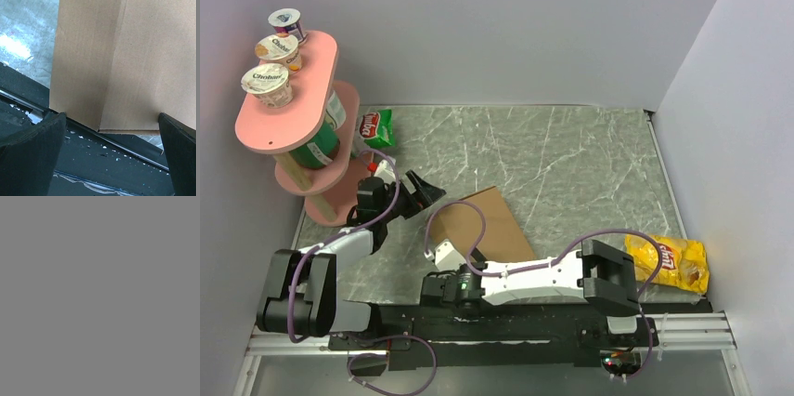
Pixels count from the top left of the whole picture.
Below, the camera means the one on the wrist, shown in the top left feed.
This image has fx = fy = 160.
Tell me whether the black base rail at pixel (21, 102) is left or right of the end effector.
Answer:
From what I can see, left.
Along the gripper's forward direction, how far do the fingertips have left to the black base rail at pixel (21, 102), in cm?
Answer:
The black base rail at pixel (21, 102): 2.4 cm.
